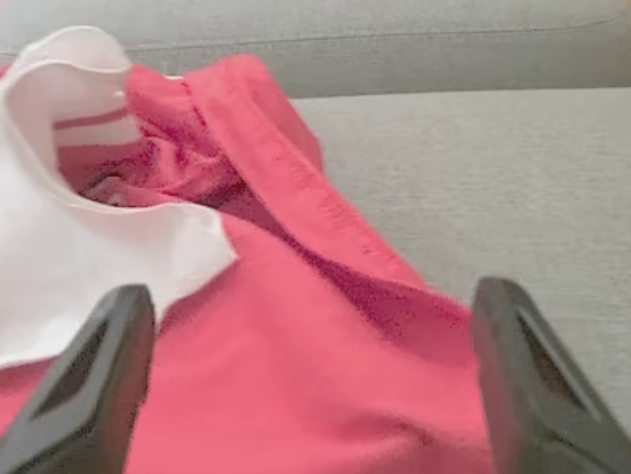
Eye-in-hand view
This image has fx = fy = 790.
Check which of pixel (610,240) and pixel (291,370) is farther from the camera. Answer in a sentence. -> In this photo, of pixel (610,240) and pixel (291,370), the more distant one is pixel (610,240).
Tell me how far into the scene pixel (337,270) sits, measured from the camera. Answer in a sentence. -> Looking through the camera, pixel (337,270) is about 21.1 centimeters away.
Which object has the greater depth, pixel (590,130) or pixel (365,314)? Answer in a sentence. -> Depth comparison of pixel (590,130) and pixel (365,314): the farther is pixel (590,130).
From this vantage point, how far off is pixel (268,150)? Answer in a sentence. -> Pixel (268,150) lies at roughly 24.4 centimeters from the camera.
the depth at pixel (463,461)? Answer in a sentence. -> Pixel (463,461) sits 15.9 centimeters from the camera.
